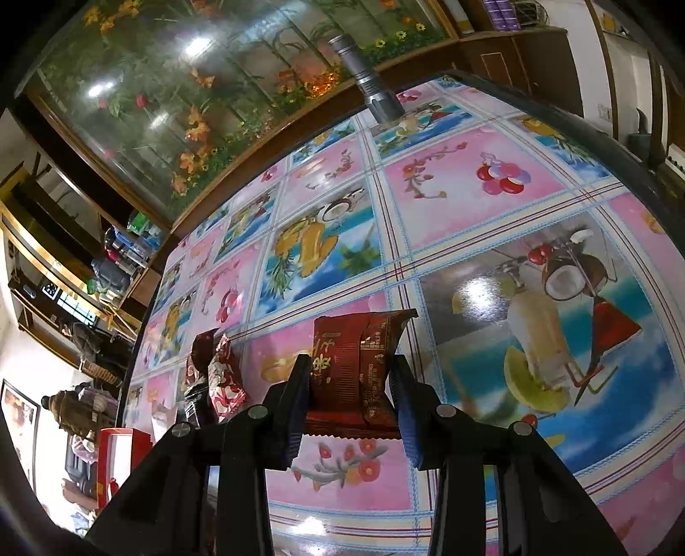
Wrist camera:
Question: Can you see whether the surface at x=419, y=442 or the surface at x=384, y=412 is farther from the camera? Answer in a sentence.
Answer: The farther one is the surface at x=384, y=412.

Question: Need the farther of the surface at x=447, y=140 and the surface at x=445, y=361 from the camera. Answer in a sentence.
Answer: The surface at x=447, y=140 sits farther back.

Question: closest to cam between the surface at x=144, y=368 and the surface at x=550, y=232? Answer in a sentence.
Answer: That would be the surface at x=550, y=232.

Question: Say whether the surface at x=240, y=371 is located less than 10 centimetres from the camera that shot this. Answer yes or no.
Answer: No

Question: Distance between the surface at x=240, y=371 and the surface at x=384, y=412 please
(in cm) A rough figure will do. Answer in a sentence.
Answer: I'd say 15 centimetres.

Question: The surface at x=550, y=232 from the surface at x=447, y=140, distance, in cm? A rough figure will do. Tell me briefly.
Answer: Estimated: 16 centimetres.

Question: distance from the surface at x=144, y=368 to the surface at x=419, y=442, in cm? A rough figure will do. Tell me briefly.
Answer: roughly 50 centimetres

